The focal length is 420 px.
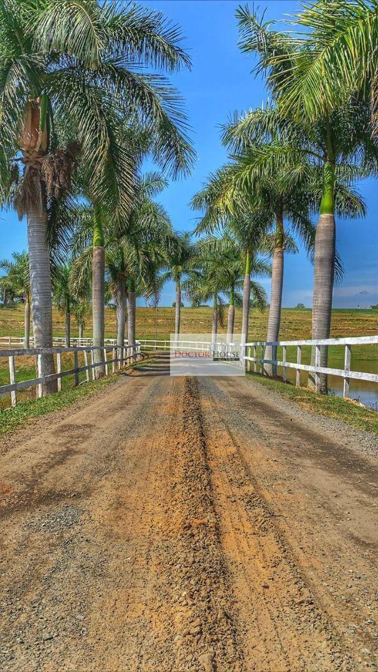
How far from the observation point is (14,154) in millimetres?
10719

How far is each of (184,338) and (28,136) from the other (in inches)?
1910

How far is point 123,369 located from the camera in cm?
1930

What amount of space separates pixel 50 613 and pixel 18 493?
1707 millimetres

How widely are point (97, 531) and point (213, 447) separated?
7.10ft

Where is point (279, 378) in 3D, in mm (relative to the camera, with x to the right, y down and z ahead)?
(3607, 1692, 16766)

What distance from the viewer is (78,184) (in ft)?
45.6

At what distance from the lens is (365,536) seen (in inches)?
109

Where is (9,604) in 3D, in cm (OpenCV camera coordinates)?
(-91, 136, 214)

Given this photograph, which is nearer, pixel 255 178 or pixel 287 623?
pixel 287 623

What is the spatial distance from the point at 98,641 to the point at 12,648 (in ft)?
1.23

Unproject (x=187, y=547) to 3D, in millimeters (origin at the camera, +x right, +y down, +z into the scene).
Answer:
(-11, 1294, 2580)

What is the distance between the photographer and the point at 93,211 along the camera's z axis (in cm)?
1825

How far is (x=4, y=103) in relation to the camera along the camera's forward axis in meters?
9.47

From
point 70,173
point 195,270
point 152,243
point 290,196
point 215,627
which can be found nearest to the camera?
point 215,627

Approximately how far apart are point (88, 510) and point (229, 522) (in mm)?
1083

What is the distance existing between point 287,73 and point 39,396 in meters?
12.1

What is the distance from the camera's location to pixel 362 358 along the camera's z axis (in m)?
41.8

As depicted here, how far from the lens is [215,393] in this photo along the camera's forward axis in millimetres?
9688

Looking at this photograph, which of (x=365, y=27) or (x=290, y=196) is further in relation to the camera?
(x=290, y=196)

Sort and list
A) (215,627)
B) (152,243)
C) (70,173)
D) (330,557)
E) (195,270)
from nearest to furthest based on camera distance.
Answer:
(215,627) < (330,557) < (70,173) < (152,243) < (195,270)

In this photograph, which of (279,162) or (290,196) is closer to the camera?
(279,162)

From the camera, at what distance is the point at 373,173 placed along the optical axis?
45.1 feet
